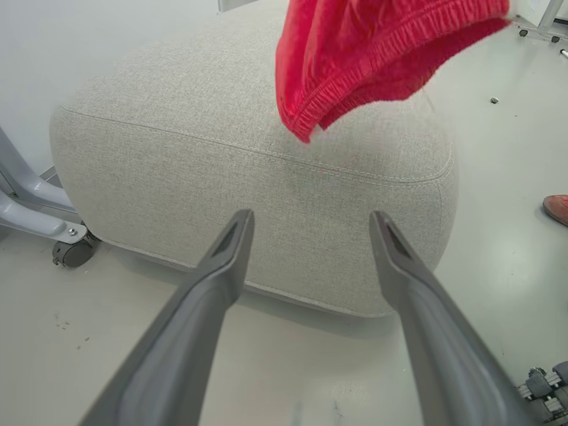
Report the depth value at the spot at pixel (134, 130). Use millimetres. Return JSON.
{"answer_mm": 343}
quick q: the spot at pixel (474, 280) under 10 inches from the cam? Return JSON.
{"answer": false}
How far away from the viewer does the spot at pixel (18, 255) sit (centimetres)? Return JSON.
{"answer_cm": 59.1}
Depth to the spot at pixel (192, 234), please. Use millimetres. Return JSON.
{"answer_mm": 389}
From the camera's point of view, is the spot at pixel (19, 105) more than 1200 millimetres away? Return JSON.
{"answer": false}
